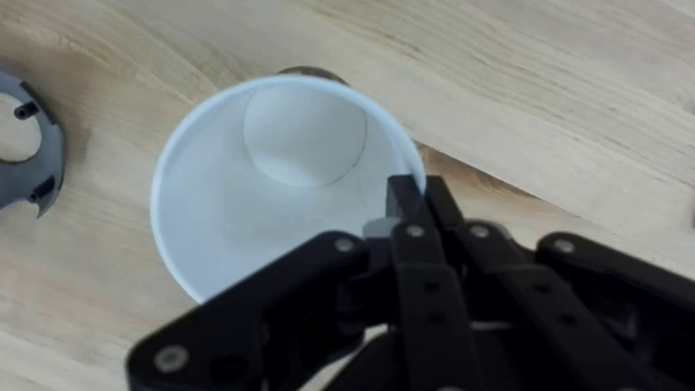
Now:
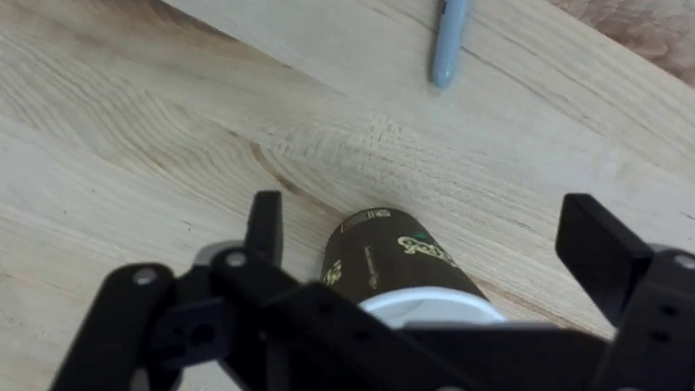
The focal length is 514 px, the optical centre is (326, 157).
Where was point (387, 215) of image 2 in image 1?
hidden
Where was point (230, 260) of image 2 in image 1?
on the gripper
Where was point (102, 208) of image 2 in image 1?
hidden
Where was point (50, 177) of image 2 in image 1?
hidden
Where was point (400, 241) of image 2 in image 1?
hidden
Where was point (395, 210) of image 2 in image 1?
hidden
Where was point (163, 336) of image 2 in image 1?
on the gripper
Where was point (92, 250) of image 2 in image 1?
hidden
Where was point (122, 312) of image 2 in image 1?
on the gripper
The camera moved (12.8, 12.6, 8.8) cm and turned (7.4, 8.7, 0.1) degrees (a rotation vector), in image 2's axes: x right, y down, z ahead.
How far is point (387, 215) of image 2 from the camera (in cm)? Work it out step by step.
Same point in image 1: hidden, so can't triangulate
Depth by eye ≈ 26.5 cm
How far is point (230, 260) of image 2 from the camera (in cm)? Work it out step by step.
Same point in image 1: it moves with the camera, so can't triangulate
Depth by eye ≈ 11.4 cm
